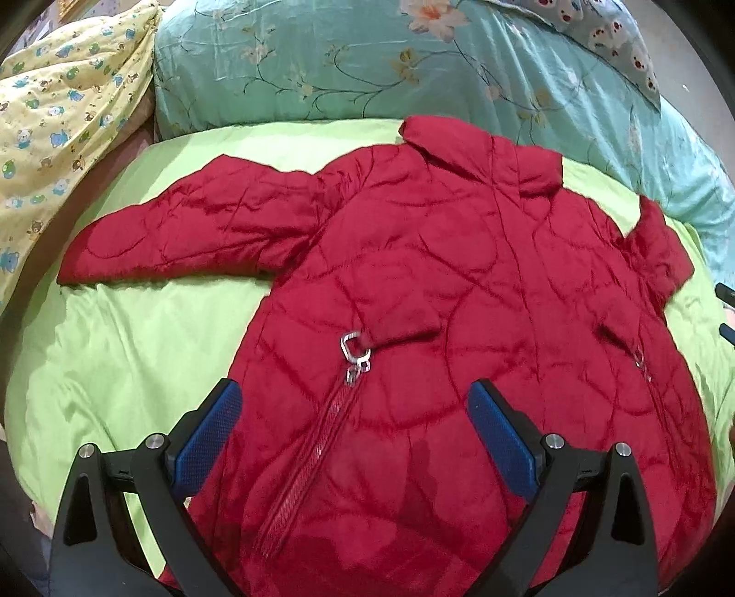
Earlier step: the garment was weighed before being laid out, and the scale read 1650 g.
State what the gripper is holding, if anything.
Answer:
The gripper's jaws are open and it isn't holding anything.
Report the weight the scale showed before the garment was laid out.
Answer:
The scale showed 1650 g.
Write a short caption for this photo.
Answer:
A quilted red jacket lies spread out on a bed beneath a robot gripper.
Distance, the lime green bed sheet @ column 114, row 368 to the red quilted jacket @ column 437, row 284? Answer in centimetres.
Answer:
31.4
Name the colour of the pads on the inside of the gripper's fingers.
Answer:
The pads on the gripper's fingers are blue.
